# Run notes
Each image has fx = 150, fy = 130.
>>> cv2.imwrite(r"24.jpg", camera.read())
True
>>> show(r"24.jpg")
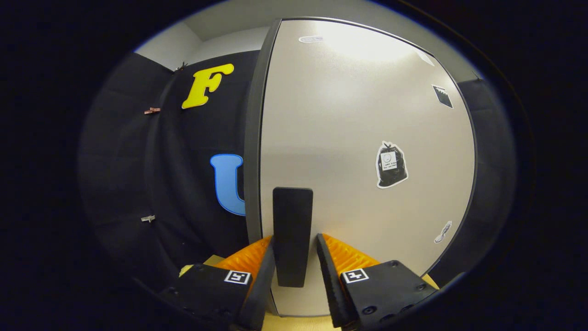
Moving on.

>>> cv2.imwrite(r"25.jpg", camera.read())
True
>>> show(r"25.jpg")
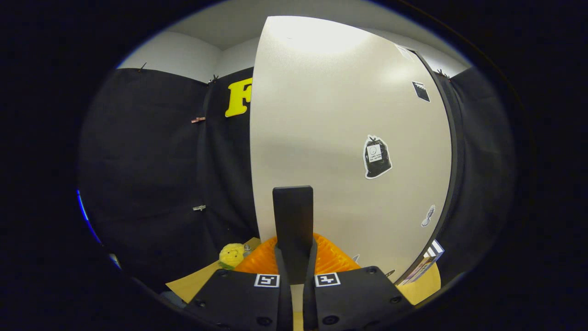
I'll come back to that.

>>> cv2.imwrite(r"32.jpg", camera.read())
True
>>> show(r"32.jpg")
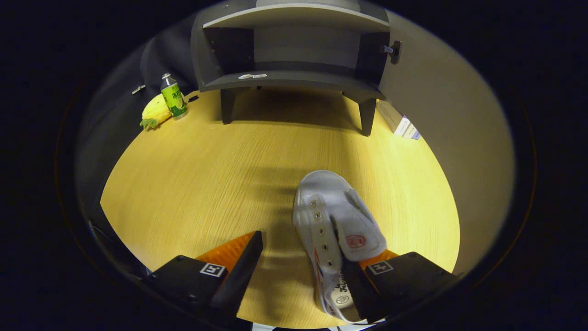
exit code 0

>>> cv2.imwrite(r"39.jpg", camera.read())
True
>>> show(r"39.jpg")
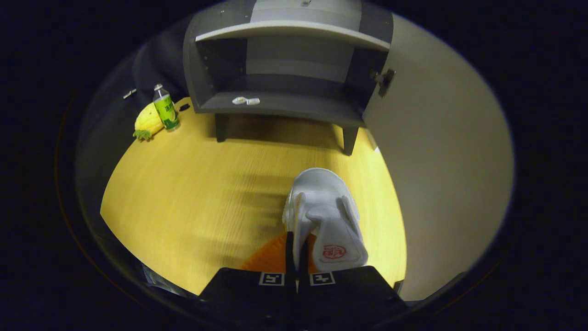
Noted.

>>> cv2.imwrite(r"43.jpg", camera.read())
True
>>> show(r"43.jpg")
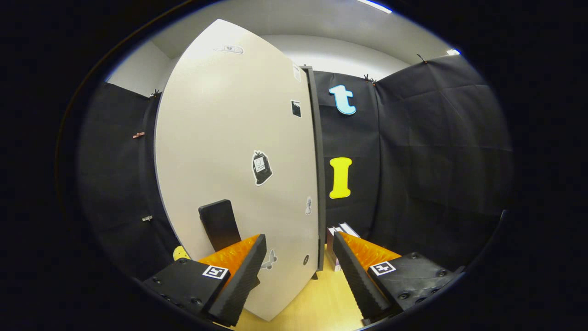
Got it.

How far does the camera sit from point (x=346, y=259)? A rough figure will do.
10 centimeters

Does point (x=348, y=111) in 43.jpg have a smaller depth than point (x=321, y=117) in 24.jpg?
no

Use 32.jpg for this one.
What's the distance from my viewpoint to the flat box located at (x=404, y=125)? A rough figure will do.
30 centimeters

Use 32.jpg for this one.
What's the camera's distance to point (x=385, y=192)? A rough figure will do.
22 centimeters

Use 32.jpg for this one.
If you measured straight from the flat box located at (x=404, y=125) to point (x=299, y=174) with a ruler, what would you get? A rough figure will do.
31 centimeters

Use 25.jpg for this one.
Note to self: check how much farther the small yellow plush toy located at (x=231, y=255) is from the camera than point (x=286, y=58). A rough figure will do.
43 centimeters

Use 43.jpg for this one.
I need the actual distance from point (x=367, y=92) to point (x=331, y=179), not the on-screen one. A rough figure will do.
86 centimeters

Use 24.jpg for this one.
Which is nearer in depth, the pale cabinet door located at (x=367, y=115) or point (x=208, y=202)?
the pale cabinet door located at (x=367, y=115)

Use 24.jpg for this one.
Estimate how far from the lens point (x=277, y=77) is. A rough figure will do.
14 centimeters

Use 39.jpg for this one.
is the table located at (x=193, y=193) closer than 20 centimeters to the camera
no

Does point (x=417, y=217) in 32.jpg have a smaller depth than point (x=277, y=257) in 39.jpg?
no

